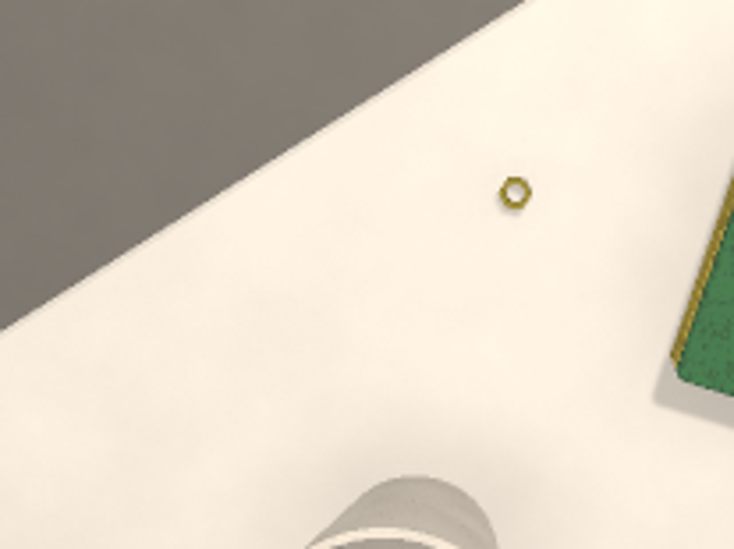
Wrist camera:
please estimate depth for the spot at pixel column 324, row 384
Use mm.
439 millimeters
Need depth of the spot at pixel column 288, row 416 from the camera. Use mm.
443 millimeters
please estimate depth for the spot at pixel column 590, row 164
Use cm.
41.2 centimeters
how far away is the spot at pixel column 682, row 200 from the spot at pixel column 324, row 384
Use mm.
137 millimeters
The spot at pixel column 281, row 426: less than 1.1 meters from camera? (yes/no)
Yes
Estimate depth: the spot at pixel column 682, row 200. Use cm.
40.9 centimeters
